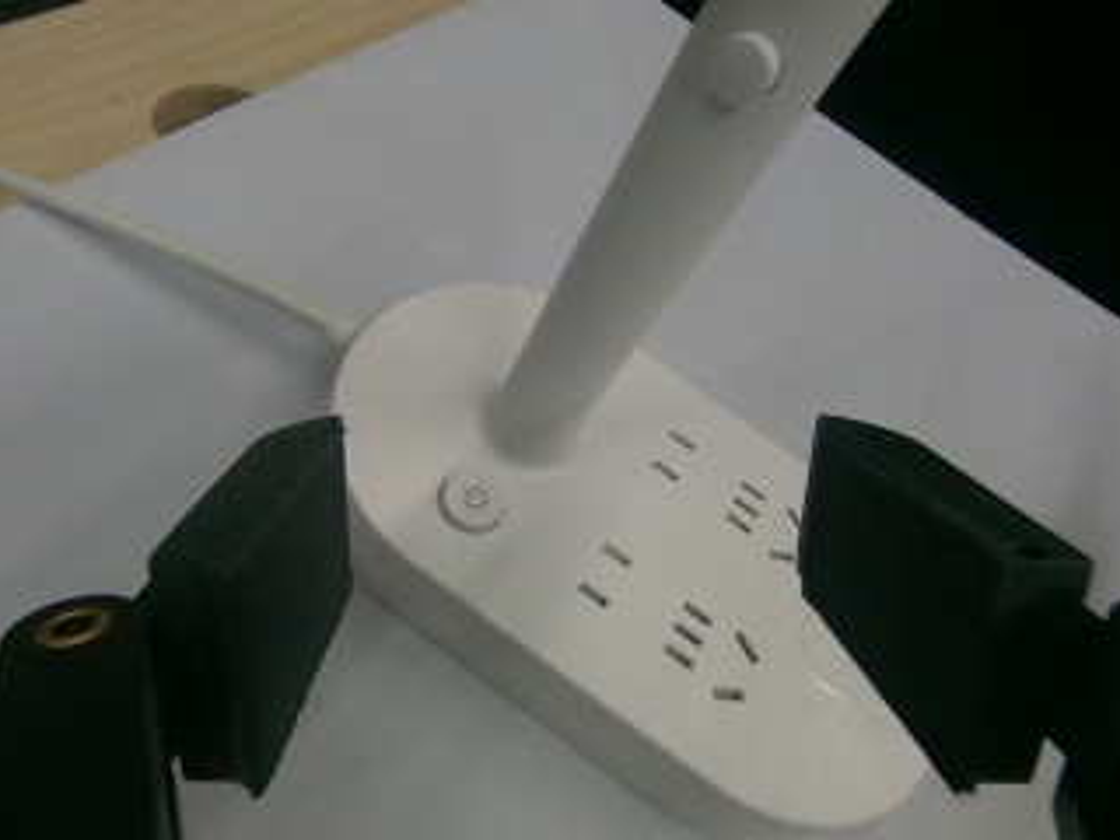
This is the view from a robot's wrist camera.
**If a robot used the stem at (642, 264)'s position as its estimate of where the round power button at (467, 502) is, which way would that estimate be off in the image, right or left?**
right

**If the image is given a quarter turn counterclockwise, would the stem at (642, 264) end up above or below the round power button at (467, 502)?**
above

